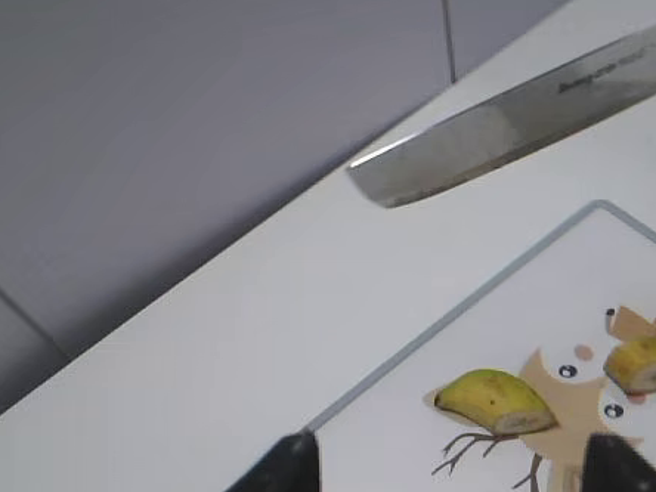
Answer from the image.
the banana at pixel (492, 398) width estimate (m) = 0.036
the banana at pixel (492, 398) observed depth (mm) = 444
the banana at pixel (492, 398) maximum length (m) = 0.066
